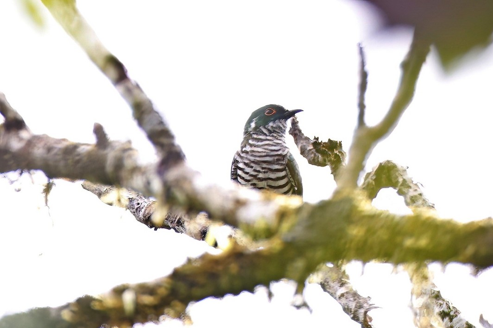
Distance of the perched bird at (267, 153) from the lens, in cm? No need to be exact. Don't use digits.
fifty-three centimetres
